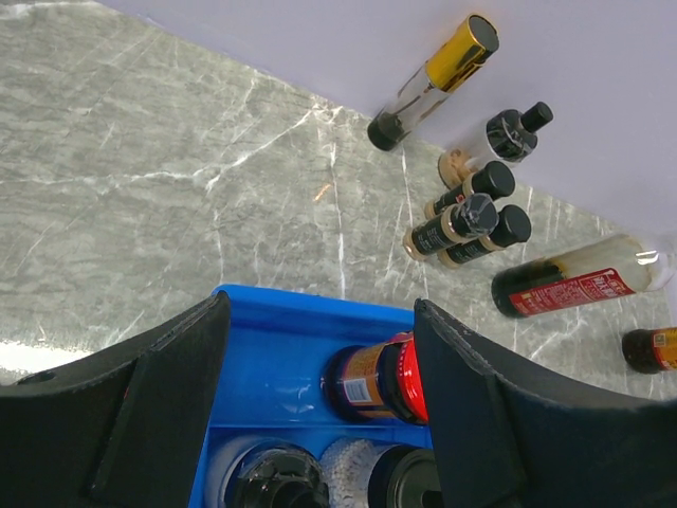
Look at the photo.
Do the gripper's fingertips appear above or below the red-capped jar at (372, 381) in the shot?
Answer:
above
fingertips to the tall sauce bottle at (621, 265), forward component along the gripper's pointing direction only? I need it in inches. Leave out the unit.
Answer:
6.4
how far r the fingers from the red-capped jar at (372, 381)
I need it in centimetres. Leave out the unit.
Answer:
16.7
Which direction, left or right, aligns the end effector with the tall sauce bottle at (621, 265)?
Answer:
right
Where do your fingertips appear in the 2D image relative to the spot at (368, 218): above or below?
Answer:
below
